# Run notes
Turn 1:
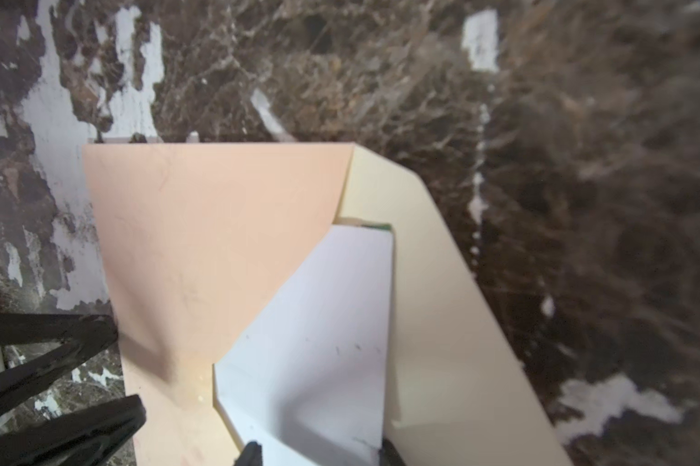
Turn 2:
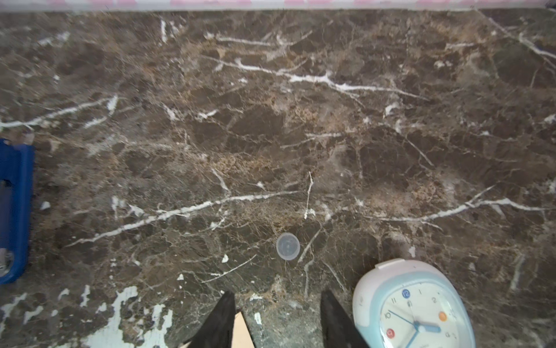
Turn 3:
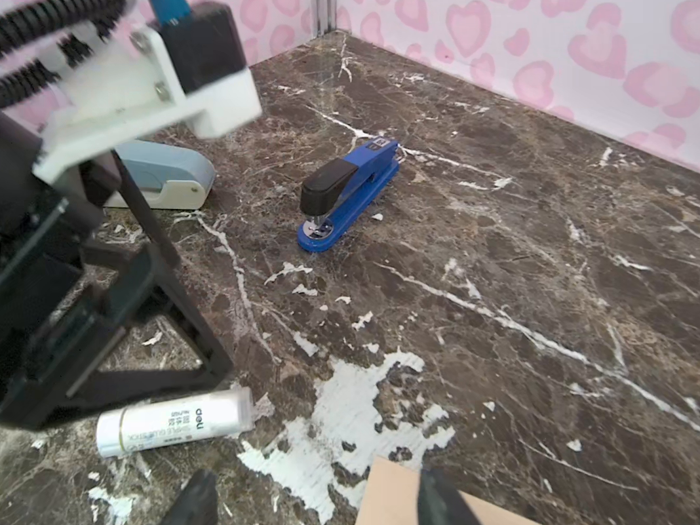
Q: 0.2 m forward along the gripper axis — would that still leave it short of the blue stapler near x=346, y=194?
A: yes
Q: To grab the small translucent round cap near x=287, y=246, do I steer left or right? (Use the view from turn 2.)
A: right
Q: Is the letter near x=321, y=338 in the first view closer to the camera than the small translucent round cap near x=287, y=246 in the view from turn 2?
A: yes
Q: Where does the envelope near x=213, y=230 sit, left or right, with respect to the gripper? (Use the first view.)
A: left
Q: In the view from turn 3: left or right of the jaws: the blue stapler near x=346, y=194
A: right
